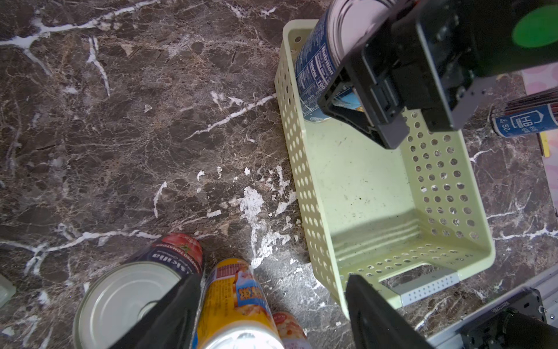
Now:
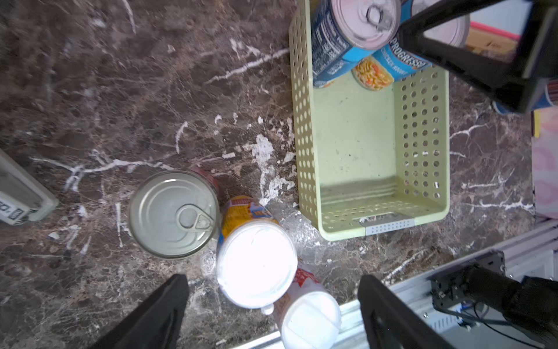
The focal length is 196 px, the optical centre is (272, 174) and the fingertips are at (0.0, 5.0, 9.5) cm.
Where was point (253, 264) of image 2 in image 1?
out of view
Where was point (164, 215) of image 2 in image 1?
[123, 318]
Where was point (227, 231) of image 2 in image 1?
[200, 340]
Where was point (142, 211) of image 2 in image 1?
[95, 318]
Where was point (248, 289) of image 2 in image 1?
out of view
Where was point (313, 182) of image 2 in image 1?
[324, 244]
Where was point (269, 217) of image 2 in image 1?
[256, 305]
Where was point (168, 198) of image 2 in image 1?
[128, 296]
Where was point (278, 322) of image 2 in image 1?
out of view
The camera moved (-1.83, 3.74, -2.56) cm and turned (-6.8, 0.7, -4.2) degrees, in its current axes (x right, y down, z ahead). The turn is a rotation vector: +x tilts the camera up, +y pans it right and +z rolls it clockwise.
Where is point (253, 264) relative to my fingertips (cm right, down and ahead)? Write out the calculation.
In image 1: out of view, so can't triangulate
Depth by eye ≈ 15.5 cm
Right of the camera ≈ -1.5 cm
Down from the camera ≈ 6.7 cm
Offset = (right, down, depth) - fingertips = (-1.5, 6.7, 15.5) - (0.0, 5.0, 9.5) = (-1.5, 1.7, 6.0) cm
Between the fingers? no
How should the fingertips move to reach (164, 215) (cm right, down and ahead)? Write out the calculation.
In image 1: (123, 318)
Lens distortion: small
Without the rotation = (123, 318) rotated by (6.8, -0.7, 4.2) degrees = (121, 276)
Shift in y = 276 - 215 = 61 px
Pixels from centre = 276 - 174 = 102 px
Depth = (focal length * move down - pixels from centre * move ahead) / shift = (196 * 3.74 - 102 * (-2.56)) / 61 = (733.04 - (-261.12)) / 61 = 994.16 / 61 = 16.3 cm
Right of the camera ≈ -9.0 cm
Down from the camera ≈ 3.2 cm
Offset = (right, down, depth) - fingertips = (-9.0, 3.2, 16.3) - (0.0, 5.0, 9.5) = (-9.0, -1.8, 6.8) cm
Between the fingers? no
